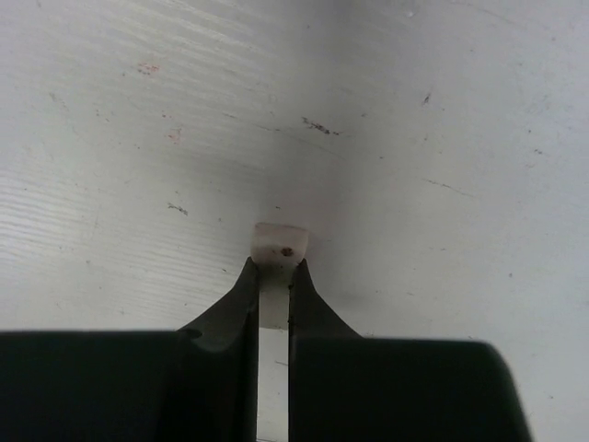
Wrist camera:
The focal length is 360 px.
Which is nearer to us in this shot, the tiny white eraser seen at x=279, y=241 or the spot at x=424, y=63?
Going with the spot at x=424, y=63.
Need to know the nearer one: the spot at x=111, y=258 or the spot at x=493, y=344.
The nearer one is the spot at x=493, y=344.
Of the spot at x=28, y=20 and the spot at x=409, y=342, which lies nearer to the camera?
Going with the spot at x=409, y=342.
ok so the spot at x=121, y=269 and the spot at x=550, y=63, which one is further away from the camera in this shot
That's the spot at x=121, y=269.
